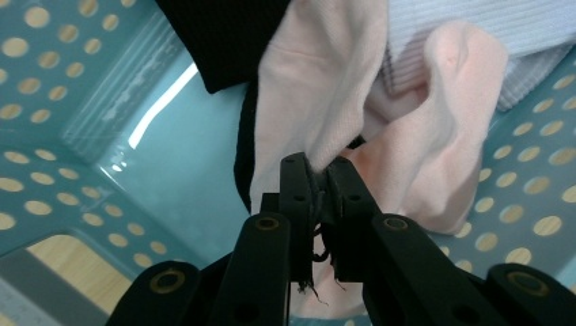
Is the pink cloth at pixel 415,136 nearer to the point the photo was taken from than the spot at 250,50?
Yes.
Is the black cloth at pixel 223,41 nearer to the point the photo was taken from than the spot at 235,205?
Yes.
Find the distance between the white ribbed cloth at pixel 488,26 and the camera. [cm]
13.9 centimeters.
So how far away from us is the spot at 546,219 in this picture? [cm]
10.4 centimeters.
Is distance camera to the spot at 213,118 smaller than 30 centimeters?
Yes.
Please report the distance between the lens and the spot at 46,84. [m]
0.139 meters.
